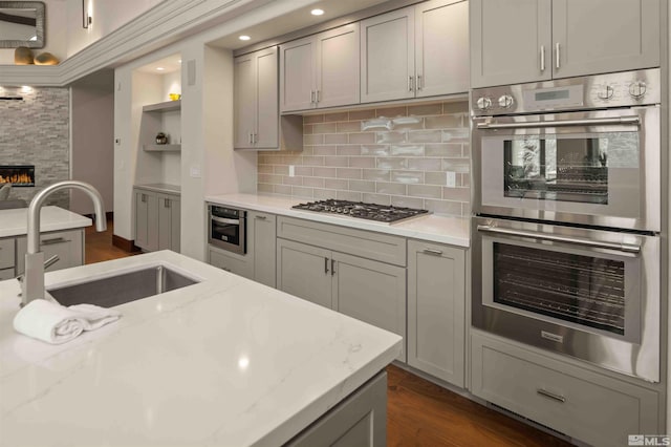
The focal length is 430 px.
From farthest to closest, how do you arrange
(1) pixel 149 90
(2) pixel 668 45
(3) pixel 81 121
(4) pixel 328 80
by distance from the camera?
(3) pixel 81 121 > (1) pixel 149 90 > (4) pixel 328 80 > (2) pixel 668 45

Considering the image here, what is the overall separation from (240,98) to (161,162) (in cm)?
235

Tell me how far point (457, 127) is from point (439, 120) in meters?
0.15

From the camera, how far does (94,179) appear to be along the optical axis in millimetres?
8695

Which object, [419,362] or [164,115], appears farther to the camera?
[164,115]

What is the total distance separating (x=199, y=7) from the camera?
3.85 m

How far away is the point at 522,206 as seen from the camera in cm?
205

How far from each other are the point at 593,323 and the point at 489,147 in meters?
0.93

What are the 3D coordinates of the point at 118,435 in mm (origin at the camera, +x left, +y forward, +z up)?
(344, 689, -337)

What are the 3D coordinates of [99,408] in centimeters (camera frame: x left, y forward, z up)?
(41, 76, -32)

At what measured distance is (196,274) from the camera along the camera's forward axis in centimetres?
164

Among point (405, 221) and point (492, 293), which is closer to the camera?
point (492, 293)

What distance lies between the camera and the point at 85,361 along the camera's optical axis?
0.93 meters

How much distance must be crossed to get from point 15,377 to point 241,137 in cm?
367

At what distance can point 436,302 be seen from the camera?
244 centimetres

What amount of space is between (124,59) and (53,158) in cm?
418

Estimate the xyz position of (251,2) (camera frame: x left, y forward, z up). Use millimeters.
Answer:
(643, 3309, 1682)

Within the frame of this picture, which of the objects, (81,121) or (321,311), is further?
(81,121)

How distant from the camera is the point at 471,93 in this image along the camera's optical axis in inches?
86.1

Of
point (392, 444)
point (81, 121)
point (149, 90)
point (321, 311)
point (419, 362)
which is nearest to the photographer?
point (321, 311)

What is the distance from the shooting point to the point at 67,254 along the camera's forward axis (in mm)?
2471

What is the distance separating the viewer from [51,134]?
837cm

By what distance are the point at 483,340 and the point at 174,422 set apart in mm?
1846
